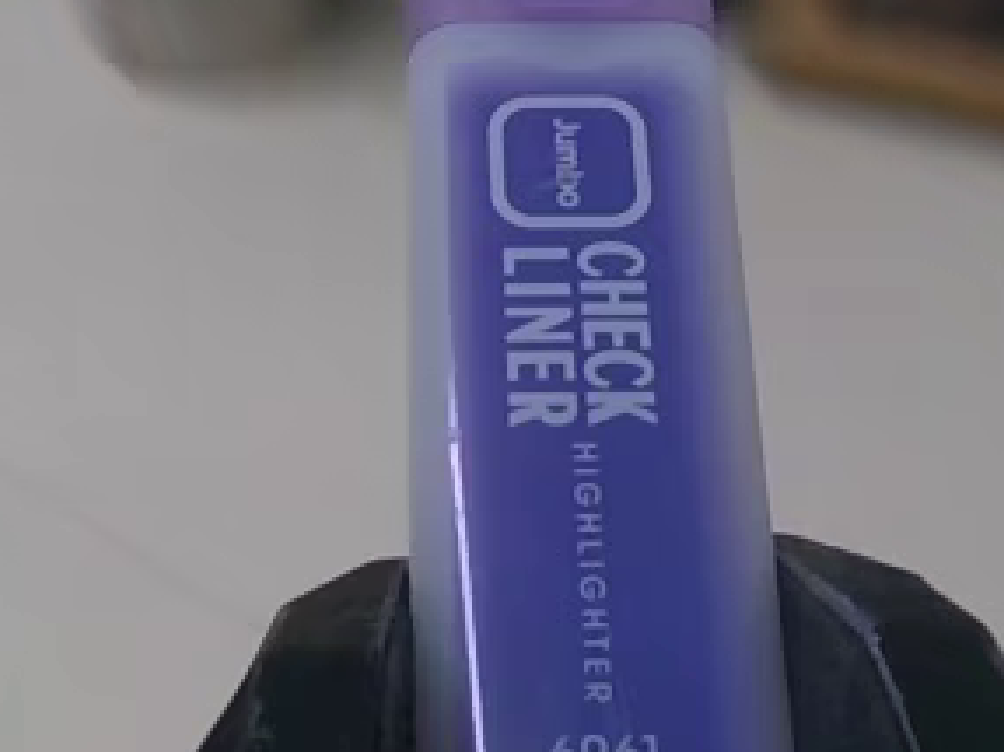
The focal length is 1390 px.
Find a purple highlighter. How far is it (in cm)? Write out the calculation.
Location: (578, 389)
Edge pixels: (415, 416), (755, 412)
Apparent size = sqrt((755 - 415)^2 + (416 - 412)^2) = 340 px
Actual size ≈ 2.4 cm
Distance = focal length * actual size / apparent size = 1390 * 2.4 / 340 = 9.8 cm
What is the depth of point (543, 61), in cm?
10.6
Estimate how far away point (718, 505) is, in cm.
9.2
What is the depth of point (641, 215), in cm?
10.1
